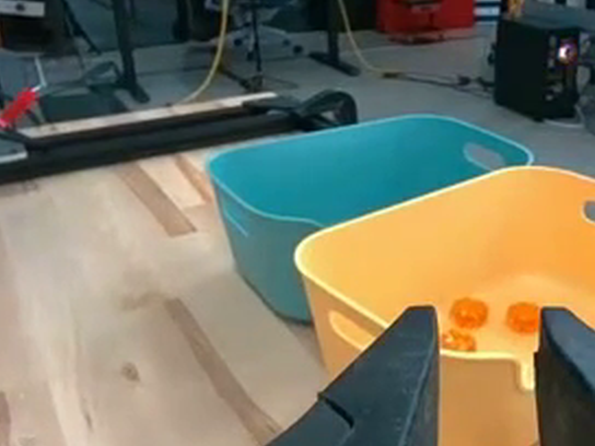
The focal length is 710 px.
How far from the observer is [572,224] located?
0.433 meters

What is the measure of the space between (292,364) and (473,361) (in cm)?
16.3

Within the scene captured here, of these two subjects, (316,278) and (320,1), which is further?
(320,1)

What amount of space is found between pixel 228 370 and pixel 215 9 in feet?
15.436

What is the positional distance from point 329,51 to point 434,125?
4.653 meters

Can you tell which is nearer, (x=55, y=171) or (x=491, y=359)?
(x=491, y=359)

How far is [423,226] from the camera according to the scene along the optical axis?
41.4 centimetres

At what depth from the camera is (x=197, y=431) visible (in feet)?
1.204

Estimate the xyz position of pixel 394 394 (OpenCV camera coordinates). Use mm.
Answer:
(10, 18, 75)

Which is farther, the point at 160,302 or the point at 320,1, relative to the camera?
the point at 320,1

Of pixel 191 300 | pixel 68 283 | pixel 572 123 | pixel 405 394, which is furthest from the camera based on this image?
pixel 572 123

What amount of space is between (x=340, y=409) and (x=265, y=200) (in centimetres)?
46.3

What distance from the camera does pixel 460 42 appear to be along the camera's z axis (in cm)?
543.3

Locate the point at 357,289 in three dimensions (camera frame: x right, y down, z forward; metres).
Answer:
(0.034, 0.037, 0.394)

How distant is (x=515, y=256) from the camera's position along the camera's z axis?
1.498ft

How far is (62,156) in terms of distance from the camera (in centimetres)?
73.9

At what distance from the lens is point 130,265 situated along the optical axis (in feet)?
1.782

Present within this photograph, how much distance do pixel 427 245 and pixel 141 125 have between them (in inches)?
19.29

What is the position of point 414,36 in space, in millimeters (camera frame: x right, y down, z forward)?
(906, -1437, 5427)

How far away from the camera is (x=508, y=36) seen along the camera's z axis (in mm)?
3728

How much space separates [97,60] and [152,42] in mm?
454

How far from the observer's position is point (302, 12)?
5276 mm

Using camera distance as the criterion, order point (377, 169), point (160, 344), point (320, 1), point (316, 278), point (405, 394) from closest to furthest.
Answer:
point (405, 394) → point (316, 278) → point (160, 344) → point (377, 169) → point (320, 1)
